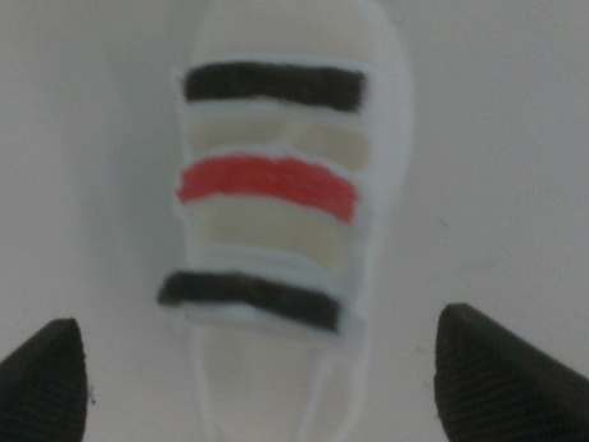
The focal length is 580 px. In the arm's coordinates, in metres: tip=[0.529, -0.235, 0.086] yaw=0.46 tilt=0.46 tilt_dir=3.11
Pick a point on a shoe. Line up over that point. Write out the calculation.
Shoe: at (271, 211)
Spot straight below the gripper: (277, 344)
Offset right in the image ≈ -0.002 m
Offset up in the image ≈ 0.028 m
Image right, in the arm's axes = (cos(yaw), sin(yaw)) = (cos(0.46), sin(0.46)) = (0.896, 0.444)
Image up, in the arm's axes = (-sin(yaw), cos(yaw)) = (-0.444, 0.896)
Move = offset right × image right + offset up × image up = -0.002 × (0.896, 0.444) + 0.028 × (-0.444, 0.896) = (-0.014, 0.024) m
Target = tip + move = (0.529, -0.235) + (-0.014, 0.024) = (0.515, -0.211) m
Distance to move = √((-0.014)² + 0.024²) = 0.028 m
Lined up already (within 0.02 m)? 0.028 ≥ 0.02, so no
